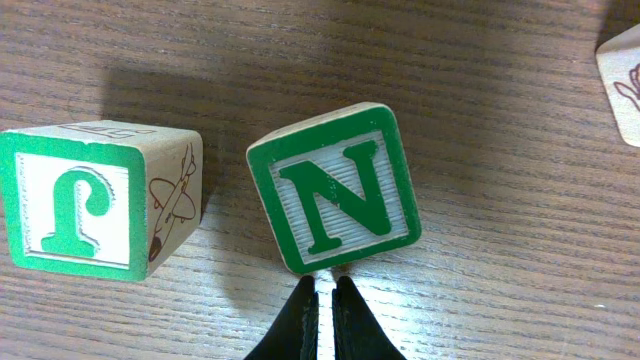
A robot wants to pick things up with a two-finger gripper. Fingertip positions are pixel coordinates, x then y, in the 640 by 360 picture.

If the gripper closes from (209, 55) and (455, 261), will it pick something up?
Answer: Yes

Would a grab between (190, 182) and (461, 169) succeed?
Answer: No

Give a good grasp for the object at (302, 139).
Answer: [[243, 198], [432, 142]]

